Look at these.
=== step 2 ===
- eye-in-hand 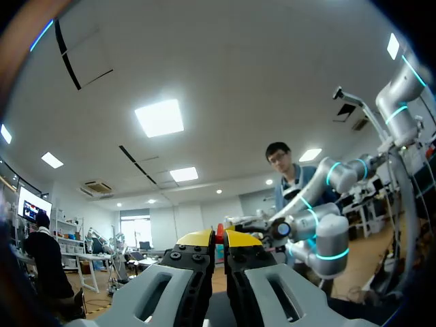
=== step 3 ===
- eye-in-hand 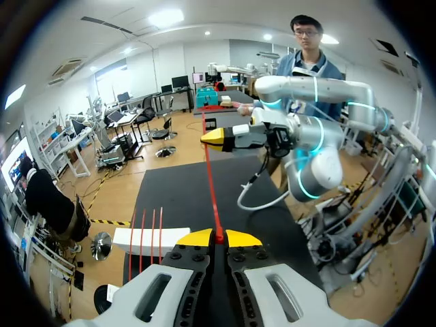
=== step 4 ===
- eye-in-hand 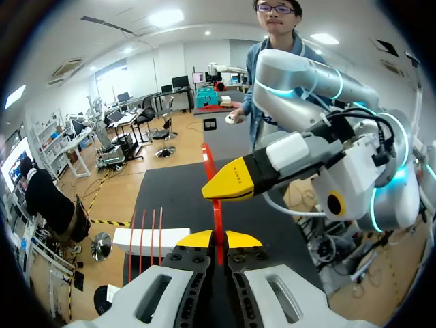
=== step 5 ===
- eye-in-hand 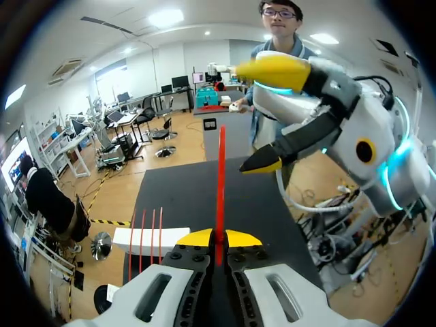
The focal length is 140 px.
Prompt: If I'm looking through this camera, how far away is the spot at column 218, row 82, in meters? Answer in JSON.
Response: {"answer_m": 3.03}

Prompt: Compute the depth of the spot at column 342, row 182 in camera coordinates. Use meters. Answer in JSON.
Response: {"answer_m": 1.69}

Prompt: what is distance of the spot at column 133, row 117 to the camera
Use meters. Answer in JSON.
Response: {"answer_m": 2.01}

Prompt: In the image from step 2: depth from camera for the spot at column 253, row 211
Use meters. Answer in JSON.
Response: {"answer_m": 5.23}

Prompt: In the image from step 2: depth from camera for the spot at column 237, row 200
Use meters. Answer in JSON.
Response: {"answer_m": 5.42}

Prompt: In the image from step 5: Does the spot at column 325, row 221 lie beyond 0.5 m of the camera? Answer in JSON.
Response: {"answer": true}

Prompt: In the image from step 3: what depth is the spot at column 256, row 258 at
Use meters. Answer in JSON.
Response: {"answer_m": 0.06}

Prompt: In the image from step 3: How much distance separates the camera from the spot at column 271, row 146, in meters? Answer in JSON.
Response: {"answer_m": 0.31}

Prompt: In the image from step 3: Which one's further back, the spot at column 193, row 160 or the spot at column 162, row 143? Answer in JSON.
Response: {"answer": "spot at column 162, row 143"}

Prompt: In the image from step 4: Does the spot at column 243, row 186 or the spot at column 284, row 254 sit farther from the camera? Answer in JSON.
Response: {"answer": "spot at column 284, row 254"}

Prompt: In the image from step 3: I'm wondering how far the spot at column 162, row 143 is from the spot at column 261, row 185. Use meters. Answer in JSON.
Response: {"answer_m": 2.59}

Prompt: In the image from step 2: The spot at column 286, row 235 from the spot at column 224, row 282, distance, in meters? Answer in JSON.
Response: {"answer_m": 3.20}

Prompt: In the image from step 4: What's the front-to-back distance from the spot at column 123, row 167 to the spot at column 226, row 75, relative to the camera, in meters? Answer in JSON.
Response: {"answer_m": 2.21}

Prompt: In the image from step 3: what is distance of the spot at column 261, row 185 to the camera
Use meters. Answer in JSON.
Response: {"answer_m": 0.67}

